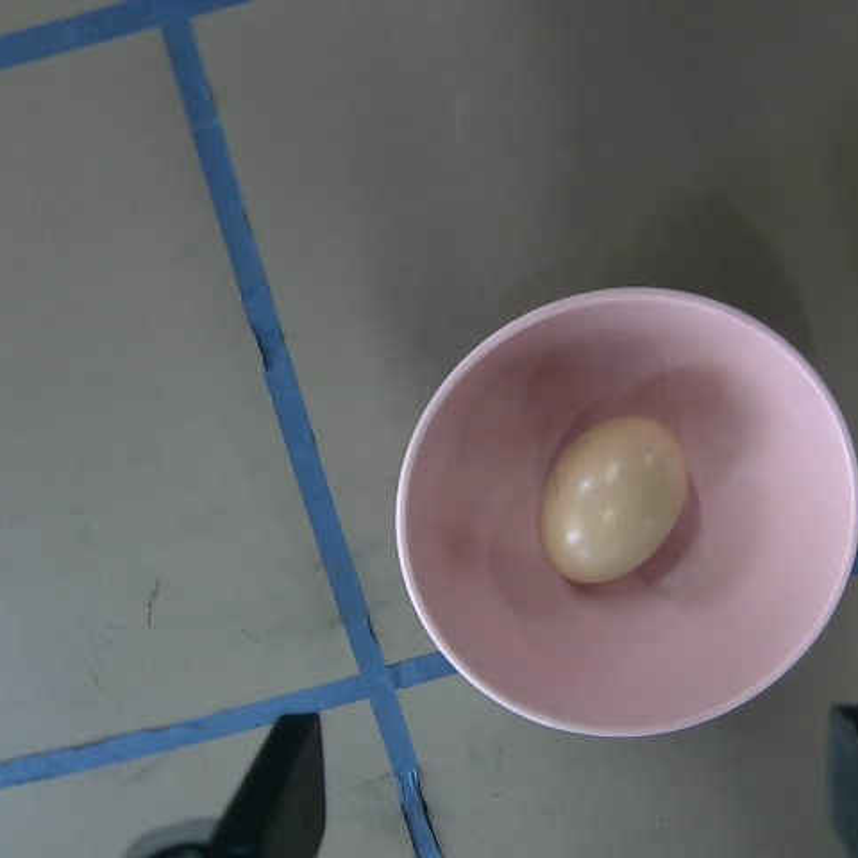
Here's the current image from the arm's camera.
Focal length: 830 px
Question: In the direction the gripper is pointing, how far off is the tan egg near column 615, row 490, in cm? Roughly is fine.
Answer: 11 centimeters

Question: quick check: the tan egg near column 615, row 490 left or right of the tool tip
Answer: right

